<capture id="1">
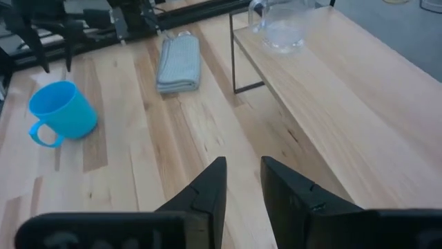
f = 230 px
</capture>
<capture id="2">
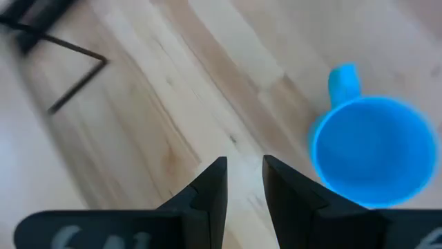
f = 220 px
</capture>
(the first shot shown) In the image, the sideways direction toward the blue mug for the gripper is left.
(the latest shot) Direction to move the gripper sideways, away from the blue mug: left.
